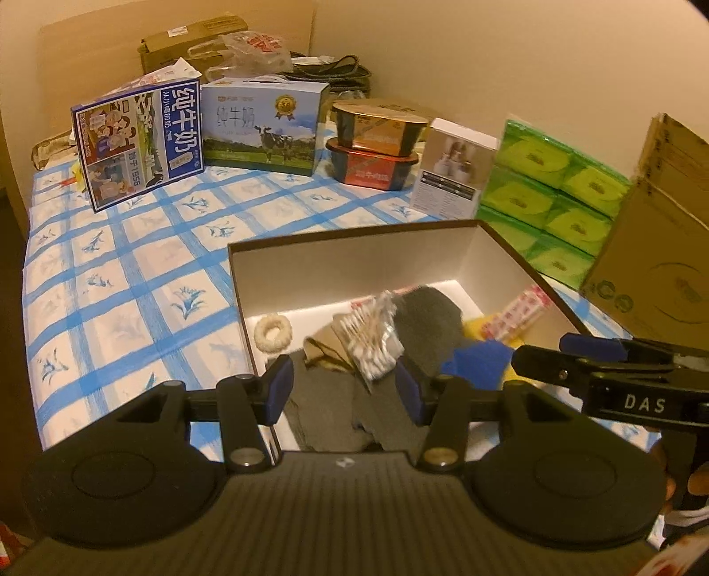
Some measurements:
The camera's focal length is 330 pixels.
> what depth is the open box at (354, 235) at
Answer in a sentence.
The camera is 370mm from the open box at (354, 235).
> Range to the surface at (544, 218)? Answer in a sentence.
I'd estimate 511mm.
> From this vantage point, how far off is the surface at (107, 305)? Tell me briefly.
Depth: 367mm.
> Estimate how far from the lens the surface at (598, 260) is. Tell me briefly.
About 487mm from the camera.
> Which is the far one, the surface at (399, 305) or the surface at (350, 214)? Tell me briefly.
Looks like the surface at (350, 214).
> Compute the depth of the surface at (333, 360) in camera coordinates. Answer in a sentence.
The camera is 338mm from the surface at (333, 360).
> Guess how far the surface at (483, 361) is from the lens. Answer in a sentence.
I'd say 318mm.
